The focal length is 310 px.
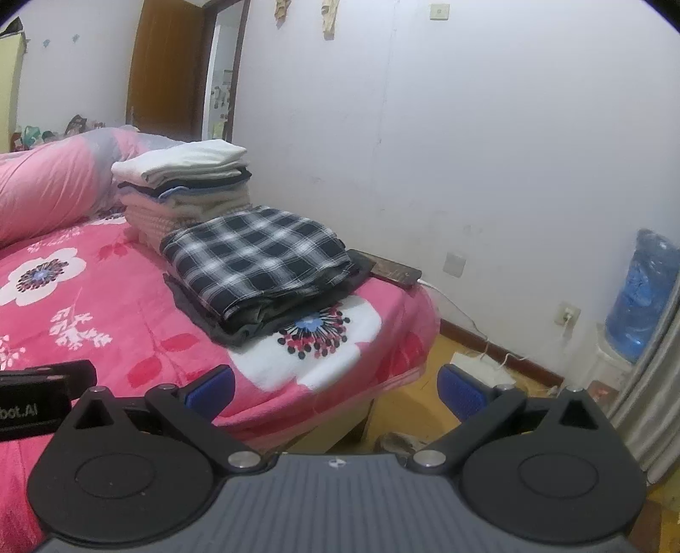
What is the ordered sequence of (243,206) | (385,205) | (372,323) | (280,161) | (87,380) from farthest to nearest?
(280,161) > (385,205) > (243,206) > (372,323) > (87,380)

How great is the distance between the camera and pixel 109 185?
0.769m

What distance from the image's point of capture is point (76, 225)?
27.07 inches

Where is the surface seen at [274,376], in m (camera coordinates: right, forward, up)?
(-0.073, 0.356, -0.101)

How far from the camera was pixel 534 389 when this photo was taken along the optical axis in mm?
1055

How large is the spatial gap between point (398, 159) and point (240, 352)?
1.206 m

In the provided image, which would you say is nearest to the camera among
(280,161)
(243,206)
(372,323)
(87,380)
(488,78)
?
(87,380)

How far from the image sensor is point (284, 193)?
1.833 m

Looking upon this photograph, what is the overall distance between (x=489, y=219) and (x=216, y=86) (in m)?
2.919

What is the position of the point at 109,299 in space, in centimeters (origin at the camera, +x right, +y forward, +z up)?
(-37.3, 41.8, -1.4)

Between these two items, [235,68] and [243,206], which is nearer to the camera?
[243,206]

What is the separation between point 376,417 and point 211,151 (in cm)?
84.5

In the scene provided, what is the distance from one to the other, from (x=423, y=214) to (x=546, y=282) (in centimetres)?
59.4

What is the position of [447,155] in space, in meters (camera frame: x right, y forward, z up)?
(0.449, 1.143, 0.547)

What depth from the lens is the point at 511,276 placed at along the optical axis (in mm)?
1117

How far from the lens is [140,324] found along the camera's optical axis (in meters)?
0.373

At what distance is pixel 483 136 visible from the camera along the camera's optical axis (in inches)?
40.23

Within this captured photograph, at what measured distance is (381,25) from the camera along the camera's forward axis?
1.092 m

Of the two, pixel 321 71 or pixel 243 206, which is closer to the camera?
pixel 243 206

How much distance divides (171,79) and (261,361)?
2.902m

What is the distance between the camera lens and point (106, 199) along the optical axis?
0.780 m

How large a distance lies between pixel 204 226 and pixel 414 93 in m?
1.122

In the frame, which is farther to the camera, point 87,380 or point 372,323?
point 372,323
